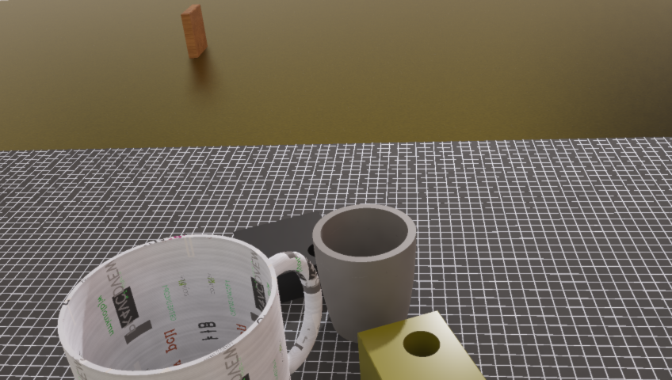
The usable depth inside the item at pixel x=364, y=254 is 0.07 m.
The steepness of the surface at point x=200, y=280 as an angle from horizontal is 90°.
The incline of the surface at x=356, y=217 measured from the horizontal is 89°.
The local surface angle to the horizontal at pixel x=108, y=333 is 89°.
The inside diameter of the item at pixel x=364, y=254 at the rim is 0.05 m.
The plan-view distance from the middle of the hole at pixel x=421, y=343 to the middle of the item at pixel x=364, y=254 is 0.07 m.
